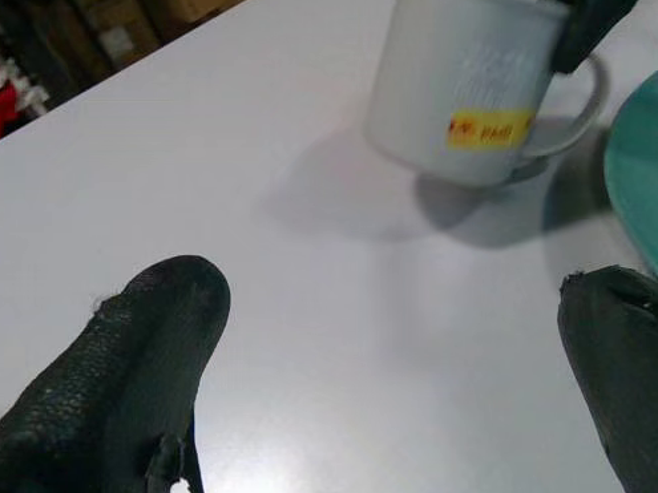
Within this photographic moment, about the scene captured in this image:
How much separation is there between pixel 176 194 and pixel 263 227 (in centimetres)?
8.2

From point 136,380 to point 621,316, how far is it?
69mm

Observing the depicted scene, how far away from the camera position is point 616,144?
0.243 metres

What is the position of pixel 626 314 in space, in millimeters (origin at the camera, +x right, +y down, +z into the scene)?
(44, 10, 78)

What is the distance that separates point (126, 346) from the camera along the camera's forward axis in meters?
0.069

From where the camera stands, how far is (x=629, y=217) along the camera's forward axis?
8.58 inches

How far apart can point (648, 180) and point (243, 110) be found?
0.282m

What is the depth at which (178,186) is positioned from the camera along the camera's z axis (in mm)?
369

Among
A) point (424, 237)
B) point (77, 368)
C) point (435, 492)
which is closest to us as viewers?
point (77, 368)

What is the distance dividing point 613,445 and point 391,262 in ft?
0.629

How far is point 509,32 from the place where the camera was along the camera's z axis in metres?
0.203

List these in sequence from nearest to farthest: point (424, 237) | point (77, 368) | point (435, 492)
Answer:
point (77, 368)
point (435, 492)
point (424, 237)

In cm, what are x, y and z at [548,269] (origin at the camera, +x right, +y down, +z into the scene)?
(9.9, 1.0, 24.1)

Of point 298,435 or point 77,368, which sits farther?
point 298,435

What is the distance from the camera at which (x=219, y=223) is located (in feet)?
1.089

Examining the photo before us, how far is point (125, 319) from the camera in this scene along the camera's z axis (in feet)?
0.240

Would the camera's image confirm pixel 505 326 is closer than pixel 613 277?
No

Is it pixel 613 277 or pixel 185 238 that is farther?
pixel 185 238

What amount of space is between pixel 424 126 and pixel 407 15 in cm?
4.6

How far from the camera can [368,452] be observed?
0.211 meters

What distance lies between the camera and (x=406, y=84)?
0.229 m

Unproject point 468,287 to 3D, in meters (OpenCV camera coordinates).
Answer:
(0.064, 0.019, 0.247)

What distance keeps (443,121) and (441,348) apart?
9.7 centimetres
